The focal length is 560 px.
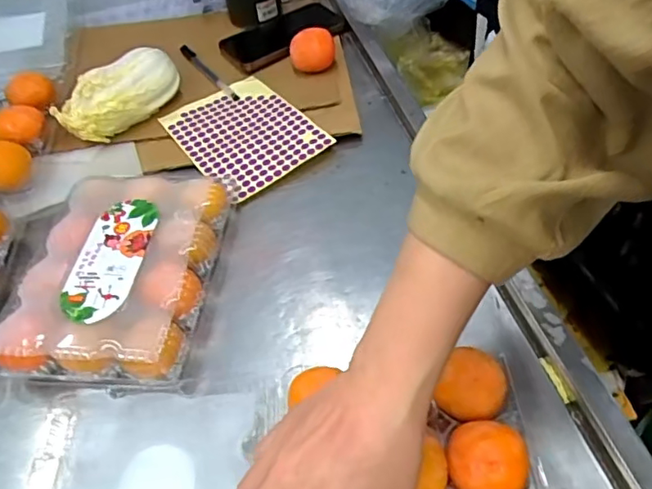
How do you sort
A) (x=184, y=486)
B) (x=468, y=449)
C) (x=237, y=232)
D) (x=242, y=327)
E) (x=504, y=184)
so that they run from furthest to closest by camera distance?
(x=237, y=232) > (x=242, y=327) > (x=184, y=486) > (x=468, y=449) > (x=504, y=184)

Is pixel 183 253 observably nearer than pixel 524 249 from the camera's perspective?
No

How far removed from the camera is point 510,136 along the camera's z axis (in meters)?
0.288

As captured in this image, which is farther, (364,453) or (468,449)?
(468,449)

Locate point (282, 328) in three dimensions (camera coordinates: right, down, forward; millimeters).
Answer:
(-37, 73, 487)

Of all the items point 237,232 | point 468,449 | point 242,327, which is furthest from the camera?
point 237,232

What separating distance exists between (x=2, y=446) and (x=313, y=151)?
15.19 inches

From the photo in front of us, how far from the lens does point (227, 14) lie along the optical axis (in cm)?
83.6

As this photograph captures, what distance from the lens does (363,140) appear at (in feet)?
2.027

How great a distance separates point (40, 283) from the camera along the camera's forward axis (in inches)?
19.02

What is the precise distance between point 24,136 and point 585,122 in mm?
577

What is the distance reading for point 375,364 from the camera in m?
0.295

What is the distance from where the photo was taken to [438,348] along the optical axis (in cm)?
28.9

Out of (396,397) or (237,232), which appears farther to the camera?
(237,232)

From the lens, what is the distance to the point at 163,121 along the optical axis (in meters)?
0.667

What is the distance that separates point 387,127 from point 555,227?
1.158ft

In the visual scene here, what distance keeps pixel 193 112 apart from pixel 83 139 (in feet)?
0.421

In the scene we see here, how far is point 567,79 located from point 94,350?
377mm

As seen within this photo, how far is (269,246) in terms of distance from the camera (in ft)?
1.777

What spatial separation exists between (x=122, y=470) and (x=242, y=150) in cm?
34.7

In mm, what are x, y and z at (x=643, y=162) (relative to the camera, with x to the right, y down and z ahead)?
(178, -46, 314)

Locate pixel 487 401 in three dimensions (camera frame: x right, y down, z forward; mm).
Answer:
(111, 108, 387)

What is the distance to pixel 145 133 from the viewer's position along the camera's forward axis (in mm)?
657
